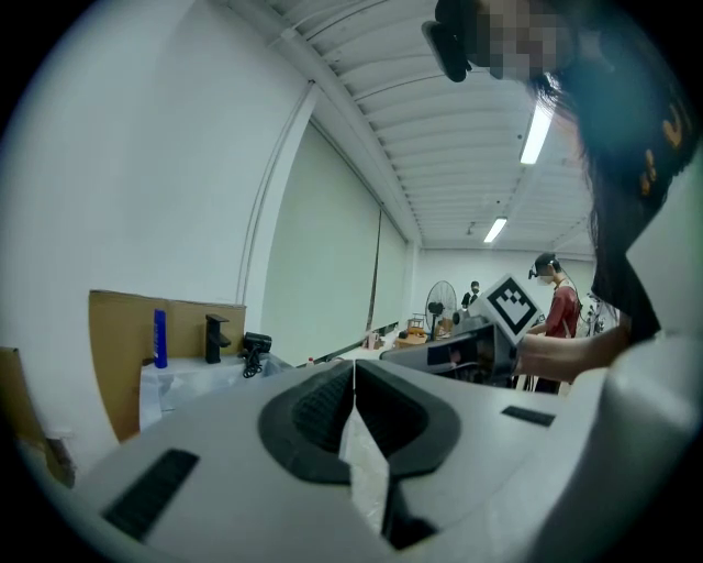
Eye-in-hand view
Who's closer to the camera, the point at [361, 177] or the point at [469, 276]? The point at [361, 177]
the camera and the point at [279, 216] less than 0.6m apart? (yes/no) No
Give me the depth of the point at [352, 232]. 1.78m
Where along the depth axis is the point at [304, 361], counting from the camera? 1.25m
